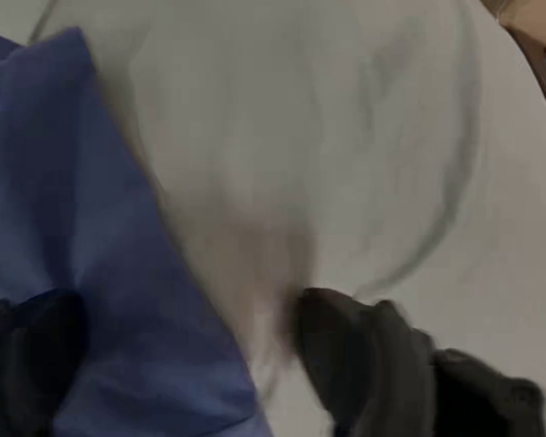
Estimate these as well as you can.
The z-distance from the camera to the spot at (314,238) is 11 cm.
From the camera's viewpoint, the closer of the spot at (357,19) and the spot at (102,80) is the spot at (102,80).
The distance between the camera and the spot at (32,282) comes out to 8 cm.
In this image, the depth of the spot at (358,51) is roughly 13 cm.
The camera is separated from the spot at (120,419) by 8 cm.
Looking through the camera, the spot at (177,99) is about 10 cm away.
